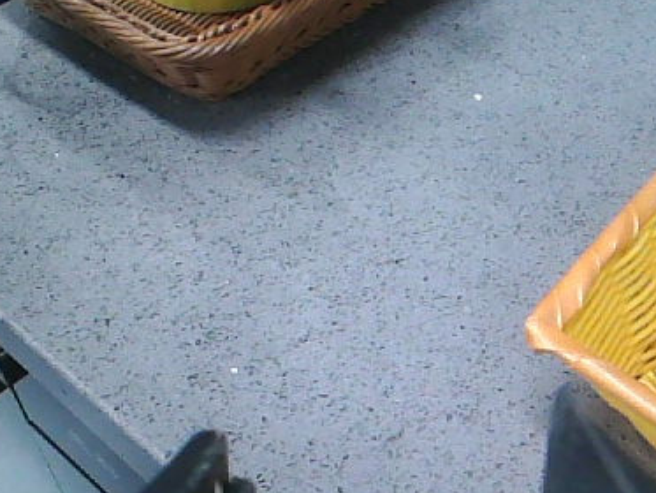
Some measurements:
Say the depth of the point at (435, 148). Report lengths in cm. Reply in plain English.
49.4cm or so.
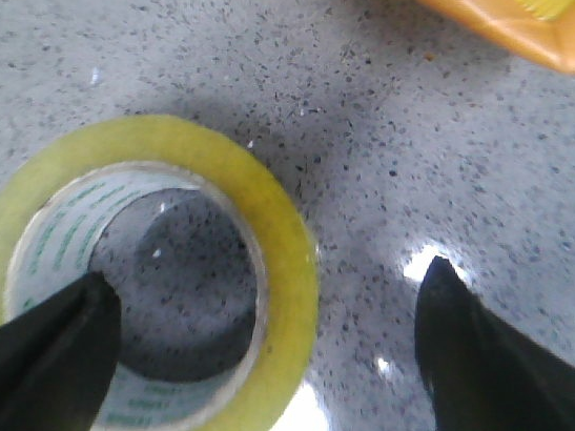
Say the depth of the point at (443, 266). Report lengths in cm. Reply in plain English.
11.7cm or so.
